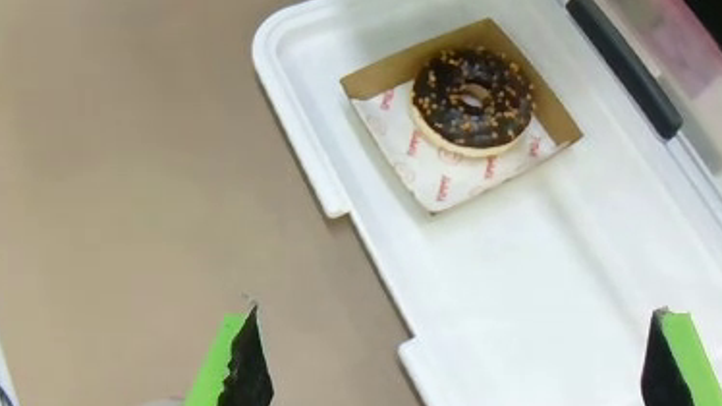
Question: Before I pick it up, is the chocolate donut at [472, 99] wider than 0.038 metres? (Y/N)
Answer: Y.

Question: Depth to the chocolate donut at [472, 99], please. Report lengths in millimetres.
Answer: 526

